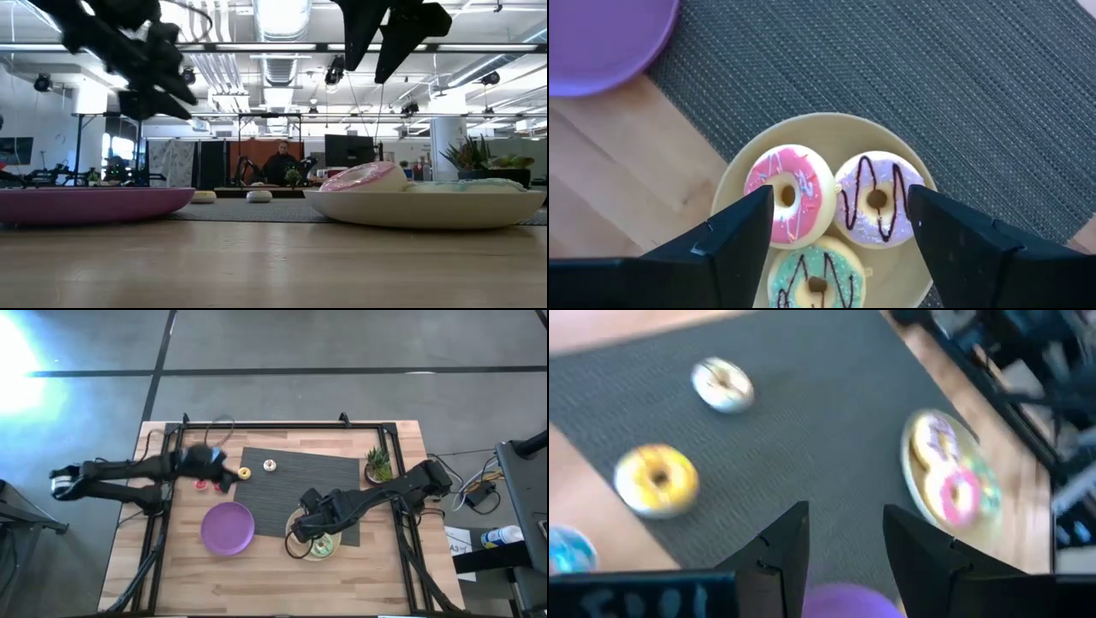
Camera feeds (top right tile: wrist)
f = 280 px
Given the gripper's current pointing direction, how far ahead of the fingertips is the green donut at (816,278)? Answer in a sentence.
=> The remaining forward travel before the fingers are even with the green donut at (816,278) is 8.2 centimeters.
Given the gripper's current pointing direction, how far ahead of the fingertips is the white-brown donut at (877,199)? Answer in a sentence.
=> The remaining forward travel before the fingers are even with the white-brown donut at (877,199) is 11.2 centimeters.
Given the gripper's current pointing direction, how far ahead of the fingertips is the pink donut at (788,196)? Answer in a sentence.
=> The remaining forward travel before the fingers are even with the pink donut at (788,196) is 10.8 centimeters.
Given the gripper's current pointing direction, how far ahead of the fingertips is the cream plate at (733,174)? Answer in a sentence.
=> The remaining forward travel before the fingers are even with the cream plate at (733,174) is 12.6 centimeters.
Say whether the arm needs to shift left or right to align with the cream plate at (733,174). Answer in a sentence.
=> To bring the tool in line with the cream plate at (733,174), nudge it left.
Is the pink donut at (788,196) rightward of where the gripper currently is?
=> nope
